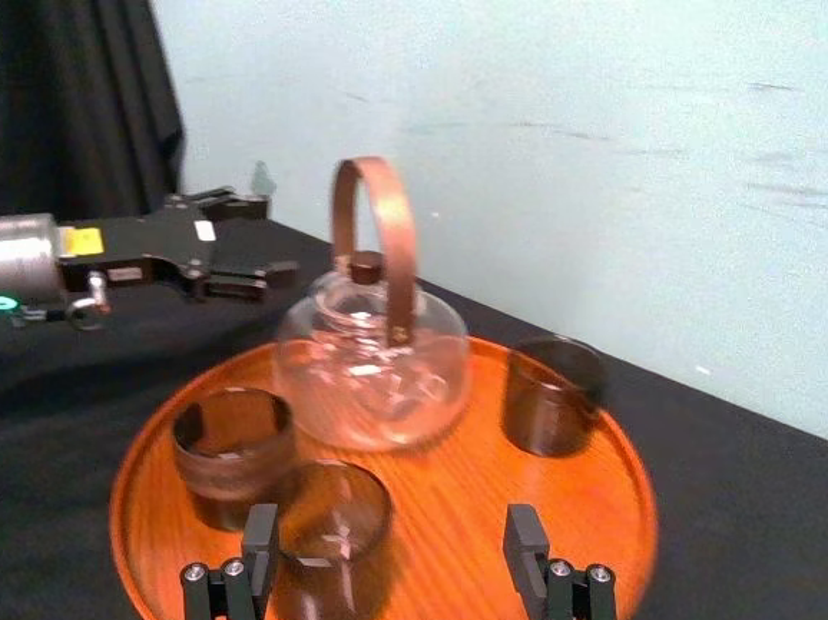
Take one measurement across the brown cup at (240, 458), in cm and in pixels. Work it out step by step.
Actual size ≈ 6.6 cm
Edges: (176, 465), (295, 453)
Apparent size = √((295 - 176)² + (465 - 453)²) = 120 px
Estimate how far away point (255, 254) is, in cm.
73.9
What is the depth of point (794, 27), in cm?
34.3
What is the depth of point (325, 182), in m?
0.74
